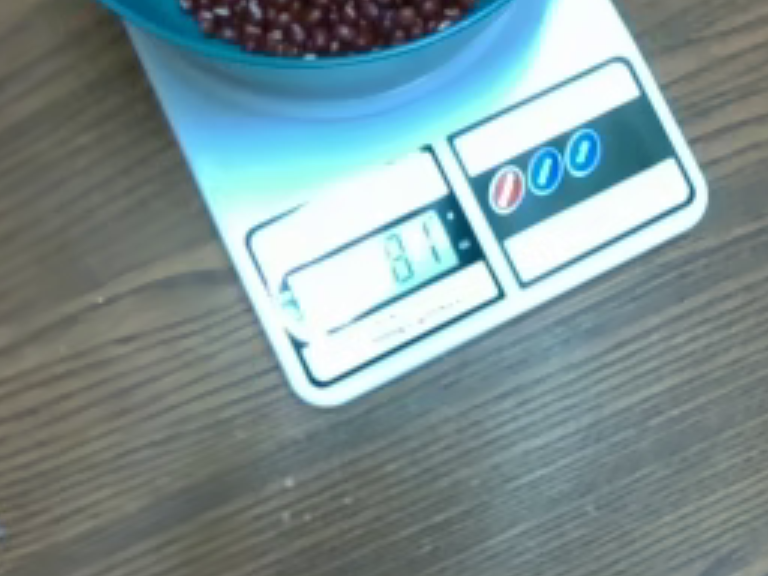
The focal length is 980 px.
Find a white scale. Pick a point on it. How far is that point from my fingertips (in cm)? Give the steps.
Where the fingertips would meet: at (438, 525), depth ≈ 9.5 cm
White scale: at (427, 205), depth ≈ 31.8 cm
Forward = object depth − fingertip depth = 31.8 − 9.5 = 22.3 cm
Right of the fingertips ≈ -0.6 cm
Down from the fingertips ≈ -2.5 cm
Total distance = √(forward² + right² + down²) = √(22.3² + (-0.6)² + (-2.5)²) = 22.4 cm
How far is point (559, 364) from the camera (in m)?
0.328
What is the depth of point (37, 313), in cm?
32.4
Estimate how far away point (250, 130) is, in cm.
31.9
